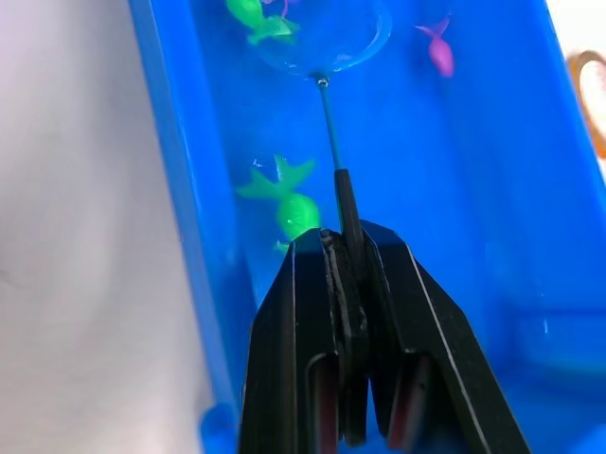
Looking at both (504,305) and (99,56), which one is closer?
(99,56)

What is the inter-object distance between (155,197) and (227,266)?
0.229 feet

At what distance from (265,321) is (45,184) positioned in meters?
0.11

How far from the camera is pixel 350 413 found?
65 millimetres

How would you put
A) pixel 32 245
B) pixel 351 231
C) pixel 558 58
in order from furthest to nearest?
pixel 558 58
pixel 32 245
pixel 351 231

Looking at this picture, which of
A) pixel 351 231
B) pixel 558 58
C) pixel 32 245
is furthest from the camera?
pixel 558 58

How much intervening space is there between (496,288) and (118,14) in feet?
0.74

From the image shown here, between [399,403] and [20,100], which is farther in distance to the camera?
[20,100]

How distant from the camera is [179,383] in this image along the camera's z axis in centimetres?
13.8

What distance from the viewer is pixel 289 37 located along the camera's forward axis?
14.9 cm

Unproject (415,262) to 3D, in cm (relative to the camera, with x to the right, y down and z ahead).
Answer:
(2.1, 0.7, 7.1)

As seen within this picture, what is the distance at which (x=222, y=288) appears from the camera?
0.294 feet

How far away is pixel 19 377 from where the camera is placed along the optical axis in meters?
0.12

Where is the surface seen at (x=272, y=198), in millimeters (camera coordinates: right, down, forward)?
(-13, -11, 152)

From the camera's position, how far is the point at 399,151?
0.625 feet

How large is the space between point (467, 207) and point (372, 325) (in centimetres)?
16.2

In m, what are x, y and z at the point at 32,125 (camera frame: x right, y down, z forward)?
(-0.098, -0.036, 0.132)

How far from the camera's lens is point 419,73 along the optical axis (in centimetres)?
20.5

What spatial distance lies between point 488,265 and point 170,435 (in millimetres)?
175

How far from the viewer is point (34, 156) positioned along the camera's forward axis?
13.0 centimetres

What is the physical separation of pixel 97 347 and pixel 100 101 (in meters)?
0.09

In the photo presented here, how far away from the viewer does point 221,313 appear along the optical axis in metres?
0.09

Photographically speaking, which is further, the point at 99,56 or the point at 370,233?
the point at 99,56
